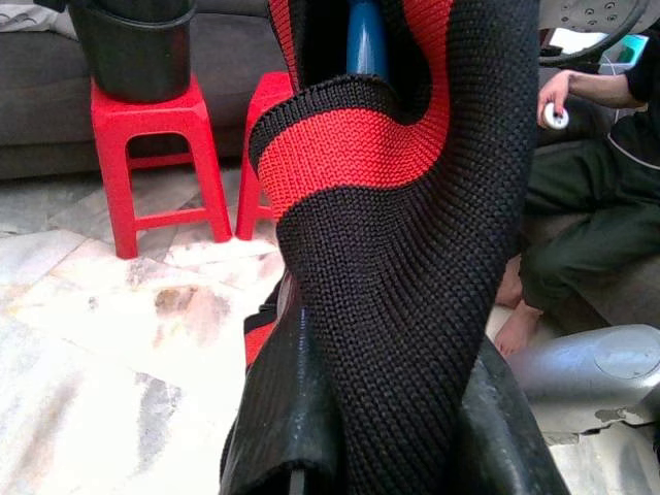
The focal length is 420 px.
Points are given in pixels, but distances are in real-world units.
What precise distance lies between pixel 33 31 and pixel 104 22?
48.5 centimetres

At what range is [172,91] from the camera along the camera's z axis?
39.71 inches

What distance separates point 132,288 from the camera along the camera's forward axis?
1.14 meters

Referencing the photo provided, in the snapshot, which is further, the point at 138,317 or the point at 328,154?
the point at 138,317

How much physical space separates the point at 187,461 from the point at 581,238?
3.126ft

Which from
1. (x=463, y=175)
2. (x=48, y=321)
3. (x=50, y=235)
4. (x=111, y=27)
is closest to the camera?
(x=463, y=175)

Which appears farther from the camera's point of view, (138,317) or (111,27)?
(138,317)

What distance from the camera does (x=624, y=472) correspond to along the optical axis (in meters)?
0.97

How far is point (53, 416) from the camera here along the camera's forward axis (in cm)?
89.0

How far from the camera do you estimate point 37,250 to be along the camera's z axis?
47.38 inches

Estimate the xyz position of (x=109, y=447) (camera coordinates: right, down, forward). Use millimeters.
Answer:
(-464, 412, 860)

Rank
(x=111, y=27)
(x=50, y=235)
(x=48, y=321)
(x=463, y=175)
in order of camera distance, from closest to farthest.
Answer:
1. (x=463, y=175)
2. (x=111, y=27)
3. (x=48, y=321)
4. (x=50, y=235)

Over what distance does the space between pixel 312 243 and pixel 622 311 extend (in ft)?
3.51

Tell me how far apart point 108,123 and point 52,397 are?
621mm

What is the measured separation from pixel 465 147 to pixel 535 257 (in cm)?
98.8

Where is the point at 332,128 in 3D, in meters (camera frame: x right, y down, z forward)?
(0.000, -0.019, 0.067)

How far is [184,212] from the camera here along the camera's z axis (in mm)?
1210

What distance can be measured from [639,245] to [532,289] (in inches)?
8.96

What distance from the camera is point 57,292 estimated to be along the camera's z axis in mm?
1107

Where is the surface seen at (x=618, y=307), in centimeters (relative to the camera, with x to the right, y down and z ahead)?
(62.8, 13.3, 92.0)

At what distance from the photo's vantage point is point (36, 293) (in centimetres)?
109.8

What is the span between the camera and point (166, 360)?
100.5 centimetres

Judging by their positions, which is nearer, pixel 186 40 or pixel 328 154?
pixel 328 154
